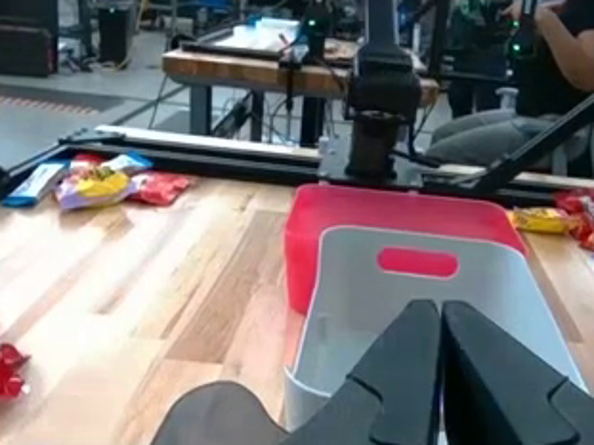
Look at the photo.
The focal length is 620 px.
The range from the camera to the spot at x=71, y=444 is 13.6 inches.
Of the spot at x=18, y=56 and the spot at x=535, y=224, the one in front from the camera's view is the spot at x=535, y=224.
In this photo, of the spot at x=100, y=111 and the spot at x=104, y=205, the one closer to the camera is the spot at x=104, y=205.
